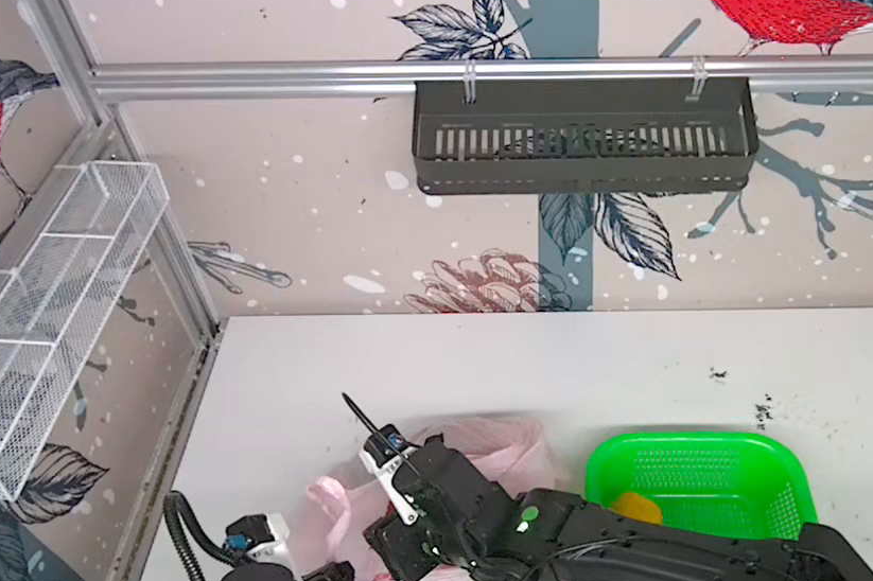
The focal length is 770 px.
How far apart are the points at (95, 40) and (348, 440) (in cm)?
59.0
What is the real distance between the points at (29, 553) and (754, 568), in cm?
79.6
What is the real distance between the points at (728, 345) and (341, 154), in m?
0.650
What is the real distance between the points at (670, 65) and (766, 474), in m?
0.526
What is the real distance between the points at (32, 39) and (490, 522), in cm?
78.7
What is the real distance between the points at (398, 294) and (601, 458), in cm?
49.6
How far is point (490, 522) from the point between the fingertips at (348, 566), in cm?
23.1
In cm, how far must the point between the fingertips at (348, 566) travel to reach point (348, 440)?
31.8
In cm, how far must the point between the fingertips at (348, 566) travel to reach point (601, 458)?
33.3
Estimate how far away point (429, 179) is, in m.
0.939
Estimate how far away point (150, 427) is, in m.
1.160
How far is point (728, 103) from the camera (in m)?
0.964
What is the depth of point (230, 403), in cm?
116.8
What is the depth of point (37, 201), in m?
0.871
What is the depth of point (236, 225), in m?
1.168
